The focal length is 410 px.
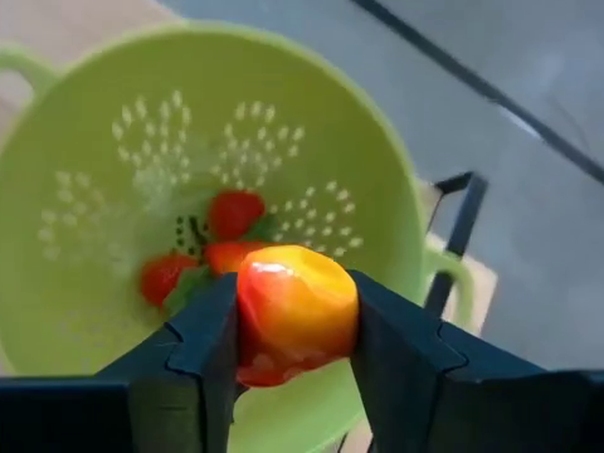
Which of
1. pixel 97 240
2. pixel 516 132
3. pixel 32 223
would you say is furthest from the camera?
pixel 516 132

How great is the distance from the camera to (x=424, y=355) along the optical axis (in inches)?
2.57

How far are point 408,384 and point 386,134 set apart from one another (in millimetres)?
113

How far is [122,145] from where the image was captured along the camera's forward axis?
164mm

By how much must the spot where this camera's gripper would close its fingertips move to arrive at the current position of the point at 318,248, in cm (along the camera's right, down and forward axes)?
(0.8, -0.8, 9.0)

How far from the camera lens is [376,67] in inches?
60.47

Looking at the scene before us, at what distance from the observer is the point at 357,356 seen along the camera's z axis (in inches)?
3.63

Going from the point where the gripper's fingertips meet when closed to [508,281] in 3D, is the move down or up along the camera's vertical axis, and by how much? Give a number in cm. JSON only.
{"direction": "down", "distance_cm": 18.7}

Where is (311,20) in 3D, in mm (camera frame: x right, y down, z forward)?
(30, -729, 1460)

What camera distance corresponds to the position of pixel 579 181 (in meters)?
1.841

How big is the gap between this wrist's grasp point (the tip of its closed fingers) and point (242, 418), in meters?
0.070

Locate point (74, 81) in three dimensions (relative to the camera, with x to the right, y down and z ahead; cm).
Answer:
(-7.3, -4.7, 12.5)

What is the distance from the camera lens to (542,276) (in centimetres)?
168.8

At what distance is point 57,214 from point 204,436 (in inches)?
4.61

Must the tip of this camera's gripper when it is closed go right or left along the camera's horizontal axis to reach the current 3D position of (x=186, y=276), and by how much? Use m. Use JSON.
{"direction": "left", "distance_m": 0.049}

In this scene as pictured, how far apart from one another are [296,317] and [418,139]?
156.8 cm

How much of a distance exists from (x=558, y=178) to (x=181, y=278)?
197.5 cm

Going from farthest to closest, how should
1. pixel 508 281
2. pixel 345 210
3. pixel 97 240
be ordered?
pixel 508 281 → pixel 345 210 → pixel 97 240

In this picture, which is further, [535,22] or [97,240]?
[535,22]

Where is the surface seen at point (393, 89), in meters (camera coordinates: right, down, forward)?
(0.330, -0.502, 1.548)

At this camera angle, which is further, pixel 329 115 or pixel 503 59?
pixel 503 59

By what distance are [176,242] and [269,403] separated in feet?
0.270

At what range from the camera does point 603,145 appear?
1932 millimetres

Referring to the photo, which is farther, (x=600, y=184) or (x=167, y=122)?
(x=600, y=184)

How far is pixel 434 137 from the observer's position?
1.585 m

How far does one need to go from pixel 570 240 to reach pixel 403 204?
191.2 cm

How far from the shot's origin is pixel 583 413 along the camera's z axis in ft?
0.128
